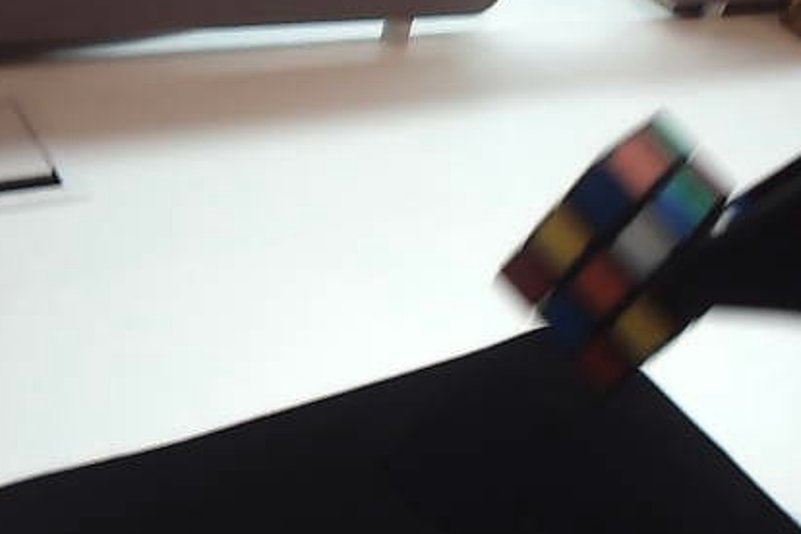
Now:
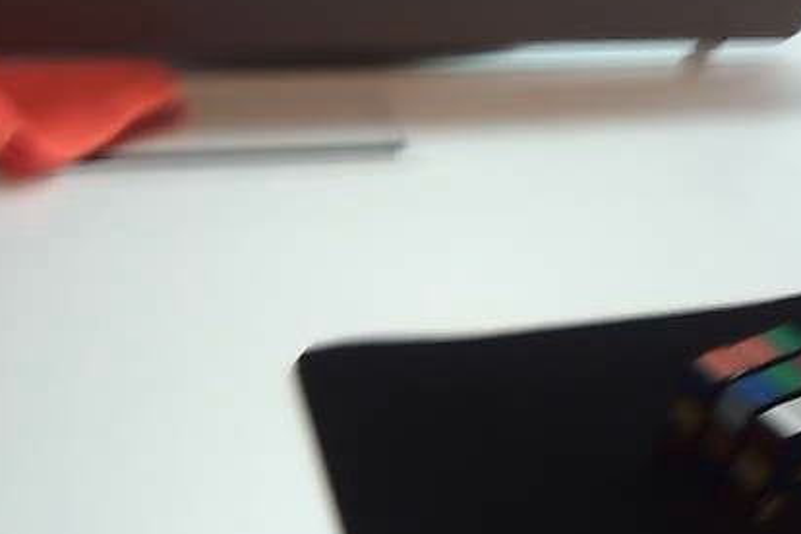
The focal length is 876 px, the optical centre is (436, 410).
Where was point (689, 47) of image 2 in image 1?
[382, 24]
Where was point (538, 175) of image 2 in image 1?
[232, 203]
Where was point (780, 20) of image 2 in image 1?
out of view
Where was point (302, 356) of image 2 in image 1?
out of view
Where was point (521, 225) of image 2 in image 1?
[218, 275]
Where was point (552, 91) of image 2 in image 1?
[237, 87]
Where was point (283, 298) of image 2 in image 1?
out of view
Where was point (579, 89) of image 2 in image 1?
[268, 83]
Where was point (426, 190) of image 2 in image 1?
[97, 237]
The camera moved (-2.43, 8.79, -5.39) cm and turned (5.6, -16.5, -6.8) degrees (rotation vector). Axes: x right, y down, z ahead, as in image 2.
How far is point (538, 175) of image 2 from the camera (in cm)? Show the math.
Match in image 1: (232, 203)
Lens distortion: small
With the camera's turn undone = (232, 203) rotated by (-5.6, 16.5, 6.8) degrees = (509, 288)
Parallax in y = 288 − 175 = 113 px
Pixels from centre = 288 − 410 = -122 px
Depth = (focal length × move down − pixels from centre × move ahead) ÷ parallax = (876 × 8.79 − (-122) × (-5.39)) ÷ 113 = (7700.04 − 657.58) ÷ 113 = 7042.46 ÷ 113 = 62.3 cm
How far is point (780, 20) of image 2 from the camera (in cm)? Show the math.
Match in image 1: out of view, so can't triangulate
Depth ≈ 78.3 cm
